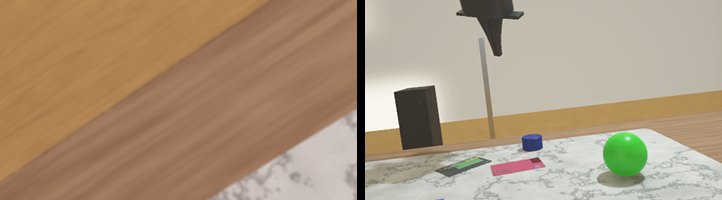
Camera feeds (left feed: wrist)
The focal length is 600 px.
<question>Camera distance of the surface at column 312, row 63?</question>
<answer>~34.2 cm</answer>
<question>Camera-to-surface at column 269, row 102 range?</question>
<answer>~34.2 cm</answer>
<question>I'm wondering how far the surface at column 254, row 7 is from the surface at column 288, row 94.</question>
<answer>~72.7 cm</answer>
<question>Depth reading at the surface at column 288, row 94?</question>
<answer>~34.1 cm</answer>
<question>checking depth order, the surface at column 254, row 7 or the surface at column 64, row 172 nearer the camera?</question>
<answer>the surface at column 64, row 172</answer>
